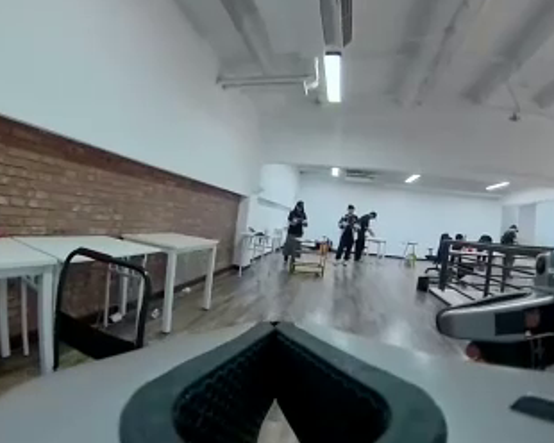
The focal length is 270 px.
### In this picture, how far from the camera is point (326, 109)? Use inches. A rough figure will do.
179 in.

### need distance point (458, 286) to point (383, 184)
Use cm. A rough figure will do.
265 cm.

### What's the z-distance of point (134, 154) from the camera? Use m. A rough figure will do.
2.01 m.

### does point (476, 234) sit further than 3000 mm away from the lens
Yes.

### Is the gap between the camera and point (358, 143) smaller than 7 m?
Yes.

